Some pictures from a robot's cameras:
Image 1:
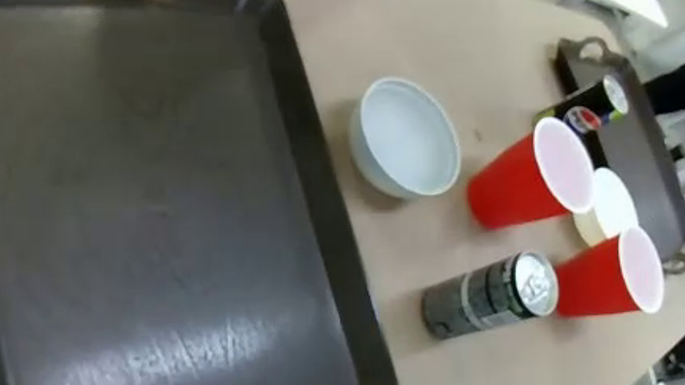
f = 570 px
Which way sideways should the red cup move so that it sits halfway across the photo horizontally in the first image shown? left
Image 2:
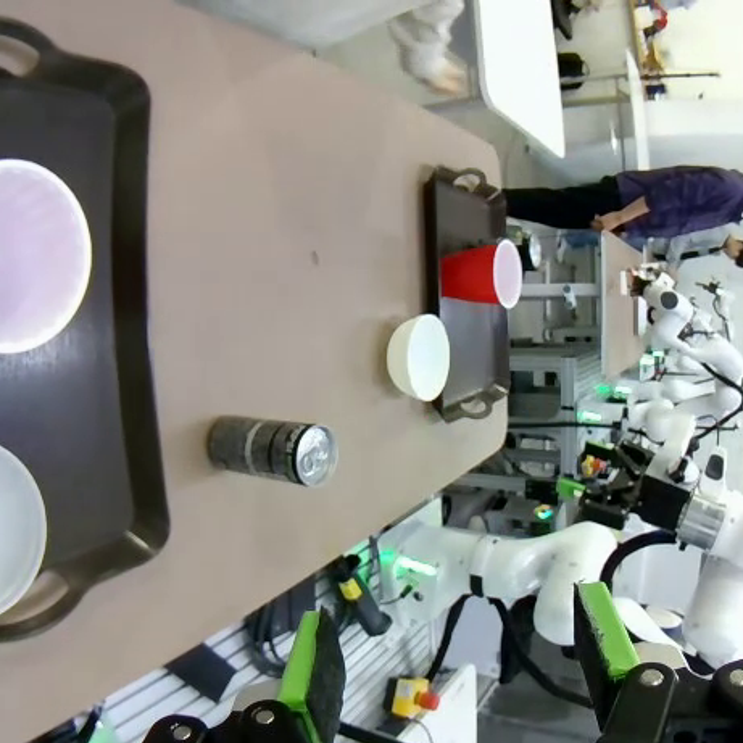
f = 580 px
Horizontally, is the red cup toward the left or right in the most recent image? right
